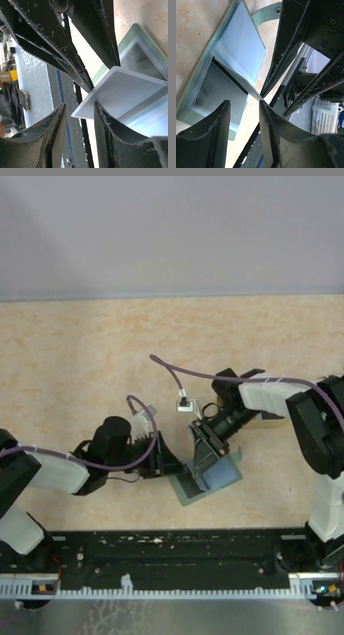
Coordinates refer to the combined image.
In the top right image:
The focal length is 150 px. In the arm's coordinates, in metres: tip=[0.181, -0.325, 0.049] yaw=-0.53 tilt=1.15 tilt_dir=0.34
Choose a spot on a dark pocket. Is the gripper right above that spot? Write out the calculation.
Dark pocket: at (216, 89)
Where the gripper would land: (214, 98)
Gap right in the image ≈ -0.008 m
Gap up in the image ≈ 0.013 m
Image right, in the arm's axes = (cos(yaw), sin(yaw)) = (cos(-0.53), sin(-0.53)) = (0.863, -0.506)
Image up, in the arm's axes = (-sin(yaw), cos(yaw)) = (0.506, 0.863)
Move = gap right · image right + gap up · image up = -0.008 · (0.863, -0.506) + 0.013 · (0.506, 0.863) = (0.000, 0.015) m
Target = tip + move = (0.181, -0.325) + (0.000, 0.015) = (0.181, -0.310) m
Distance to move = √(0.000² + 0.015²) = 0.015 m
Lined up (within 0.02 m)? 0.015 < 0.02, so yes
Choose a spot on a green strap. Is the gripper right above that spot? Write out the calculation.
Green strap: at (266, 10)
Where the gripper would land: (214, 98)
Gap right in the image ≈ 0.078 m
Gap up in the image ≈ 0.116 m
Image right, in the arm's axes = (cos(yaw), sin(yaw)) = (cos(-0.53), sin(-0.53)) = (0.863, -0.506)
Image up, in the arm's axes = (-sin(yaw), cos(yaw)) = (0.506, 0.863)
Move = gap right · image right + gap up · image up = 0.078 · (0.863, -0.506) + 0.116 · (0.506, 0.863) = (0.126, 0.061) m
Target = tip + move = (0.181, -0.325) + (0.126, 0.061) = (0.307, -0.264) m
Distance to move = √(0.126² + 0.061²) = 0.140 m
Lined up (within 0.02 m)? 0.140 ≥ 0.02, so no
